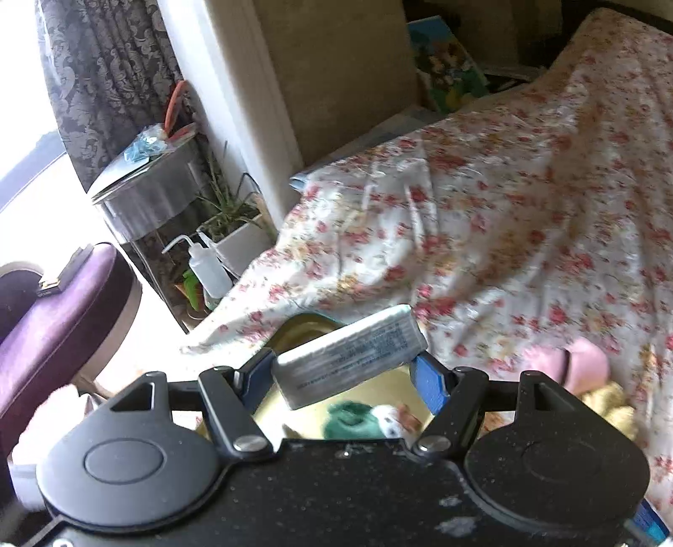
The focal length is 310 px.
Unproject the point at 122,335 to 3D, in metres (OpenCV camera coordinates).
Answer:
(-0.598, 0.160, 0.677)

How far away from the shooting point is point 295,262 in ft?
1.371

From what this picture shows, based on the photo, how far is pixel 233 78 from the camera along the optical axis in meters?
0.363

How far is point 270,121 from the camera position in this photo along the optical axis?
42.6 cm

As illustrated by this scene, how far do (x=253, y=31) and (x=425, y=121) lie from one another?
1.119 feet

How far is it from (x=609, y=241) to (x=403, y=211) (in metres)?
0.313

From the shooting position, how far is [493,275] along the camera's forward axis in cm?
35.4

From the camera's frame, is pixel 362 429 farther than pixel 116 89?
No

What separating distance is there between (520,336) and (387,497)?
31.9cm

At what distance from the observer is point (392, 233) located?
361 mm

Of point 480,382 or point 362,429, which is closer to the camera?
point 480,382

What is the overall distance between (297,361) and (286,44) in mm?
471

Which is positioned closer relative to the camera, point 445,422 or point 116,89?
point 445,422

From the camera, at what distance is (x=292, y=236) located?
41.8cm

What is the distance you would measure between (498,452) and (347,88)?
570 mm

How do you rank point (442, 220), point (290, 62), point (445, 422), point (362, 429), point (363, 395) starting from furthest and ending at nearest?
point (290, 62), point (442, 220), point (363, 395), point (362, 429), point (445, 422)

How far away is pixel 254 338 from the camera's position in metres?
0.397

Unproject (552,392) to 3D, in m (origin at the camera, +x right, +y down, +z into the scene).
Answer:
(0.059, 0.033, 0.071)

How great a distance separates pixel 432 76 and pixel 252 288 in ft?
2.011

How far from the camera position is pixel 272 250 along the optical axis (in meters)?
0.439

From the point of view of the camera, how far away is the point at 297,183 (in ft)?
1.563

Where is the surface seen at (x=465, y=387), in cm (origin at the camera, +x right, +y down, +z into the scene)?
(3.4, 3.1, 8.1)

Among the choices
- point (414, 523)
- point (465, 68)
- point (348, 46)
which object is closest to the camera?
point (414, 523)
